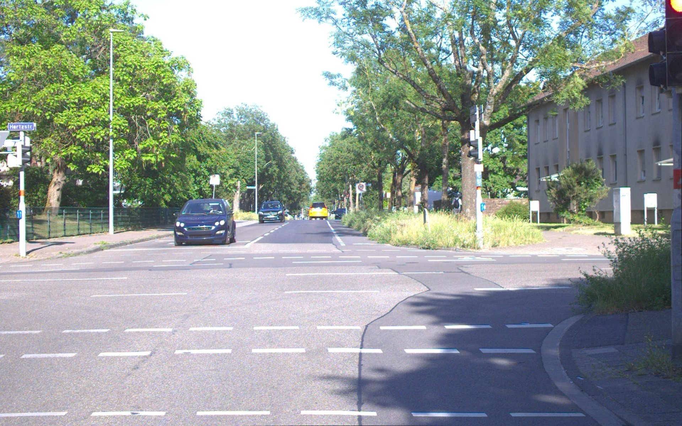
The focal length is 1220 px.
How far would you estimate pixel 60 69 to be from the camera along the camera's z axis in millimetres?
54440

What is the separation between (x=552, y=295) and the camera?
58.8ft

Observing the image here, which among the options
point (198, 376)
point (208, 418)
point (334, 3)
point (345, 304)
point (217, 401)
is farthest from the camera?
point (334, 3)

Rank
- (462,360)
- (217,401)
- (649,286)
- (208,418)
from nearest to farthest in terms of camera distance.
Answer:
(208,418)
(217,401)
(462,360)
(649,286)

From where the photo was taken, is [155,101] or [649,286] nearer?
[649,286]

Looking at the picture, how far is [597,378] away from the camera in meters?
9.91

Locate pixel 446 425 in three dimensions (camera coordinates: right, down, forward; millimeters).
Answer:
(712, 1419, 8019)

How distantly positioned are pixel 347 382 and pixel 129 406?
6.54ft

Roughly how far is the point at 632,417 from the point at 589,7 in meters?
28.1

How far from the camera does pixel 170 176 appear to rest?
67.1 metres

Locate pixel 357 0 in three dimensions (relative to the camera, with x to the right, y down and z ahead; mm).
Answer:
(600, -6590, 38762)

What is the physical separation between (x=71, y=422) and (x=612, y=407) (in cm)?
379

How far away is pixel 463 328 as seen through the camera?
527 inches

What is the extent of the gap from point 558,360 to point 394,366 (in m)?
1.55

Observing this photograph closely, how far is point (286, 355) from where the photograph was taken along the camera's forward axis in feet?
36.8

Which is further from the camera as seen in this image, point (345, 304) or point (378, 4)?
point (378, 4)

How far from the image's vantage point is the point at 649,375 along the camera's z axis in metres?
9.64

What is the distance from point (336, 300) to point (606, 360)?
6412 mm

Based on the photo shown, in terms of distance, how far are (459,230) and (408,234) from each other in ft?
9.99

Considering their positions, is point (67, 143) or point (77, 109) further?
point (77, 109)

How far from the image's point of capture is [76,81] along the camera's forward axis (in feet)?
174

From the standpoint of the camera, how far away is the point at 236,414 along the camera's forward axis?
8.38 metres

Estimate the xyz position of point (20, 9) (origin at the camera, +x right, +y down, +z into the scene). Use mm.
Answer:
(-14003, -8737, 53583)
